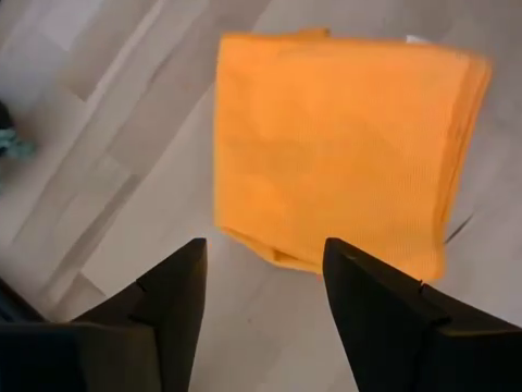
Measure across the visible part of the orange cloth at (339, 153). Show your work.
Actual size ≈ 18.9 cm
Opposite edges: (216, 138), (460, 169)
Size in pixels = sqrt((460 - 216)^2 + (169 - 138)^2) = 246 px
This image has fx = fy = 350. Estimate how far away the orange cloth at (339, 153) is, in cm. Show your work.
Distance from the camera = focal length * actual size / size in pixels = 350 * 18.9 / 246 = 26.9 cm
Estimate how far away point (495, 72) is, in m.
0.28
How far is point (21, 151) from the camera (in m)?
0.32
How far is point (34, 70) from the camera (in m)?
0.35
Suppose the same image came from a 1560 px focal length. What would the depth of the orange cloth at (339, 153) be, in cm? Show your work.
Distance from the camera = focal length * actual size / size in pixels = 1560 * 18.9 / 246 = 119.9 cm
